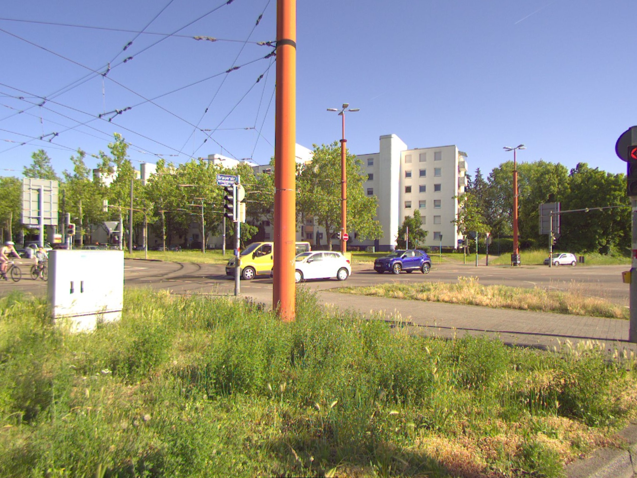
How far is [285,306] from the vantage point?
24.6 ft

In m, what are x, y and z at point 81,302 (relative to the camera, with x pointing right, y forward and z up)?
(-4.08, 6.61, -1.05)

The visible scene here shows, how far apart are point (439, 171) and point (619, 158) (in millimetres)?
67029

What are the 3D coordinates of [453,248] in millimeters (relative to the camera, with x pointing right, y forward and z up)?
(22207, 65377, -1530)

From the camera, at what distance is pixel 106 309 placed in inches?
275

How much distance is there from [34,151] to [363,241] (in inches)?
2183

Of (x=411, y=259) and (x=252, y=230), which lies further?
(x=252, y=230)

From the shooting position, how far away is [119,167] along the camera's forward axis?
144 ft

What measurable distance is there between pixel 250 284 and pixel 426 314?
894cm

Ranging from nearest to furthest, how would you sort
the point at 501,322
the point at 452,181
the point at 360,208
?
the point at 501,322
the point at 360,208
the point at 452,181

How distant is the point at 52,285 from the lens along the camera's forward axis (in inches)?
246

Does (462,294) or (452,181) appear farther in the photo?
(452,181)

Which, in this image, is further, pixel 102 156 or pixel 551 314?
pixel 102 156

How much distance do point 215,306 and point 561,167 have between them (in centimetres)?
8631

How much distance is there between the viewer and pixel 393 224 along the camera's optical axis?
71876 mm

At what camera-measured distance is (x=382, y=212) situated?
71520 mm

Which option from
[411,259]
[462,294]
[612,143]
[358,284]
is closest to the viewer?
[612,143]

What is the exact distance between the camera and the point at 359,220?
189 ft

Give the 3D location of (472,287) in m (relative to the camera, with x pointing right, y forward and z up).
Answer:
(4.88, 12.59, -1.49)

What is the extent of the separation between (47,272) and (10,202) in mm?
71181

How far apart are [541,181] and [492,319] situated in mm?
79321

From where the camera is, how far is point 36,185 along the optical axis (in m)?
28.8

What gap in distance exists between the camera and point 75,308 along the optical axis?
658 centimetres
